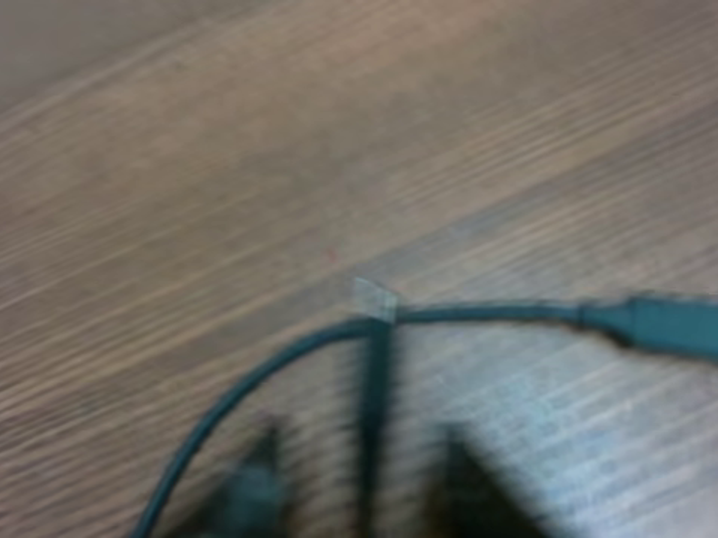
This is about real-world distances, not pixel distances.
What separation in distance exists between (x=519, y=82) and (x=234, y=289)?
0.128 m

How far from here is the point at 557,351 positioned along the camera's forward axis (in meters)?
0.129

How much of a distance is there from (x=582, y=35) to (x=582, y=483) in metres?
0.163

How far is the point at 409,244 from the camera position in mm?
155

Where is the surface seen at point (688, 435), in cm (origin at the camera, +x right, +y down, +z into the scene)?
(8.0, 4.0, 11.4)

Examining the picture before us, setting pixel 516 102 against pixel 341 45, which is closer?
pixel 516 102

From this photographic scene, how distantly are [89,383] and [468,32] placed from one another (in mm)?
191

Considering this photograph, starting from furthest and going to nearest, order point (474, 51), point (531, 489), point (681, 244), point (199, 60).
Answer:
point (199, 60) → point (474, 51) → point (681, 244) → point (531, 489)

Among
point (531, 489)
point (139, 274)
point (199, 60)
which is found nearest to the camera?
point (531, 489)

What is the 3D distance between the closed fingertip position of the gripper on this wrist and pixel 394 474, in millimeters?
34

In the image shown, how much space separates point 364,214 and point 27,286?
0.124 metres

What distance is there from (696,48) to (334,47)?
139mm

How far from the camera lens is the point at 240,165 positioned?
0.185 meters

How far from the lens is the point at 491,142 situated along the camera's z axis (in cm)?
16.8

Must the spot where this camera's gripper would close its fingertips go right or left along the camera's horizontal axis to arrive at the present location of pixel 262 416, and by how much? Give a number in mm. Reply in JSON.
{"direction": "left", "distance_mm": 28}

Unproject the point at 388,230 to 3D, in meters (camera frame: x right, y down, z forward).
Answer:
(0.010, -0.012, 0.158)

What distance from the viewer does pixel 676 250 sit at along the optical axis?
137 mm

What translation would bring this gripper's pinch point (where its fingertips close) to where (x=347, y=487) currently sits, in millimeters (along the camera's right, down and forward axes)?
(-4, 22, 28)

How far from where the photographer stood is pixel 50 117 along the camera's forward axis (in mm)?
221

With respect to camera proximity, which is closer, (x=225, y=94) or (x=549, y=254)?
(x=549, y=254)

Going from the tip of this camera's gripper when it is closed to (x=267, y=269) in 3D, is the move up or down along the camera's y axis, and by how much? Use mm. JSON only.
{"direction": "up", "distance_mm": 34}

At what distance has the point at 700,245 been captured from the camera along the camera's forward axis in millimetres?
137

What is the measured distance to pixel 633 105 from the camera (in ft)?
0.542

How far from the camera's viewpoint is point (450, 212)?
0.158 meters

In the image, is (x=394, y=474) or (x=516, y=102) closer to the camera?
(x=394, y=474)

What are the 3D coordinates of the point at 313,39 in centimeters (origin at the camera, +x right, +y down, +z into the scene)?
(-2.0, -10.1, 21.4)

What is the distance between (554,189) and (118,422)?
0.497 ft
